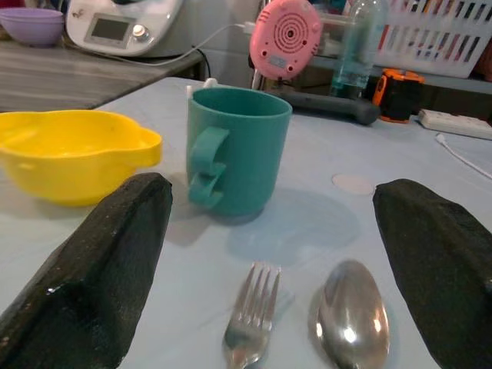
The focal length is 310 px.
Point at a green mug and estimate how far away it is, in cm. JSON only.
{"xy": [235, 150], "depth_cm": 22.6}
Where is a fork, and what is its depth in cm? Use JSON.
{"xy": [250, 324], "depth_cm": 17.1}
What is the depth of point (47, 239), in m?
0.23
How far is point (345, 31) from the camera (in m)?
0.65
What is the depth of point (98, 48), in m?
0.78
